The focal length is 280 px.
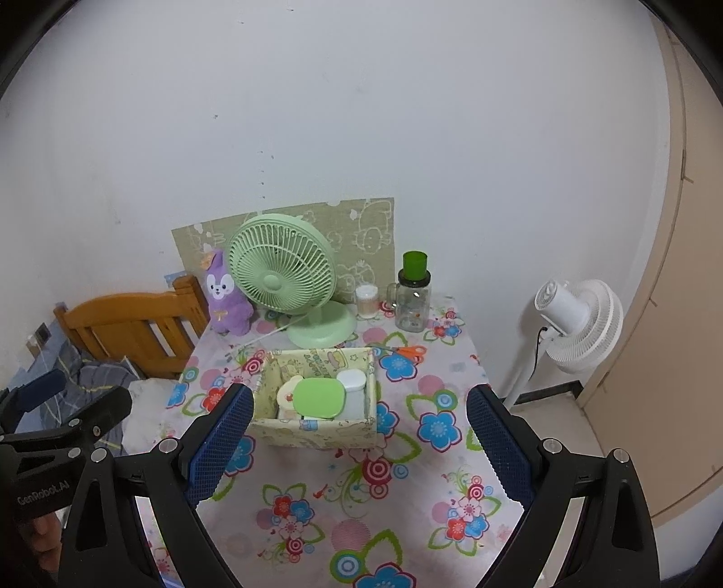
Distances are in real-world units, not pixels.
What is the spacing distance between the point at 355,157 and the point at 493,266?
0.48m

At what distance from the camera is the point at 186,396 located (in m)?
0.53

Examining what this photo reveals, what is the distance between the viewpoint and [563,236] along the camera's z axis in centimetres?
65.6

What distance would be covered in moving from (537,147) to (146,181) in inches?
40.18

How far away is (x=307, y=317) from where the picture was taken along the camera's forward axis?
2.185 feet

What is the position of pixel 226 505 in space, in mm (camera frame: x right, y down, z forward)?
(-223, 329, 342)

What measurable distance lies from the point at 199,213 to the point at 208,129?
0.22 m

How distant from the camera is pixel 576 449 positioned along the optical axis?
0.92 metres

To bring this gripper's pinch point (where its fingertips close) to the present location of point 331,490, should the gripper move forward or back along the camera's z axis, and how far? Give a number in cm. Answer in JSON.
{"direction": "forward", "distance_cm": 24.6}

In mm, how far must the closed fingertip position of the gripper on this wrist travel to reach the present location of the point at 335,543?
353

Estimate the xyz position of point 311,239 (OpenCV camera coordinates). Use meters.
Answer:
(-0.079, -0.115, 0.441)

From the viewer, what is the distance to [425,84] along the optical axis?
17.33 inches

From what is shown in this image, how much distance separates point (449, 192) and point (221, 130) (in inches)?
21.92

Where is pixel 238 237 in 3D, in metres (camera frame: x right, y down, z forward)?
(-0.214, -0.128, 0.449)

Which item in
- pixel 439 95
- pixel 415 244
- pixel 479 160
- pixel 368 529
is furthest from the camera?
pixel 415 244

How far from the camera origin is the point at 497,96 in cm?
44.0

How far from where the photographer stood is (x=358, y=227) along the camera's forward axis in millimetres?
653

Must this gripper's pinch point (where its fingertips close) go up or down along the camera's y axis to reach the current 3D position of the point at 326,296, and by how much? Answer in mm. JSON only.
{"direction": "up", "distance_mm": 63}

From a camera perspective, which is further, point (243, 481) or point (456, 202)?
point (456, 202)

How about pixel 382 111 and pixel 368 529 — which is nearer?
pixel 368 529

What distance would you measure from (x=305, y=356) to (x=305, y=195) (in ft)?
1.19

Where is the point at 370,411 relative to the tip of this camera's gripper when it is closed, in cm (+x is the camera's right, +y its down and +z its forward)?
(1.5, 11.2, 25.9)

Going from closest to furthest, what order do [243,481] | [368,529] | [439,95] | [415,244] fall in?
1. [368,529]
2. [243,481]
3. [439,95]
4. [415,244]

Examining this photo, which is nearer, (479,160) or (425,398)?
(425,398)

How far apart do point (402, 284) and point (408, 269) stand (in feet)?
0.12

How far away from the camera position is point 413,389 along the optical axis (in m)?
0.52

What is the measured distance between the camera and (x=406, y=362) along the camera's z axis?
0.58m
